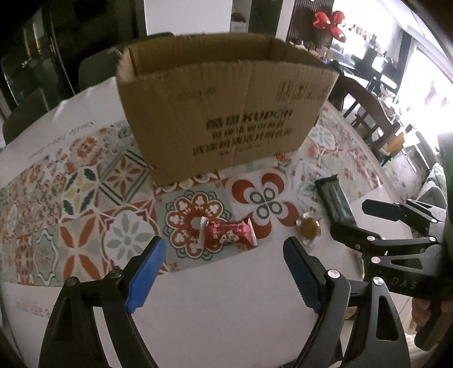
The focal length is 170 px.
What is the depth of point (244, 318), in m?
0.15
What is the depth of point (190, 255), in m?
0.18
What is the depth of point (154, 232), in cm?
19.2
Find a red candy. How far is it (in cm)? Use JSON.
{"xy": [229, 233], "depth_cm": 17.9}
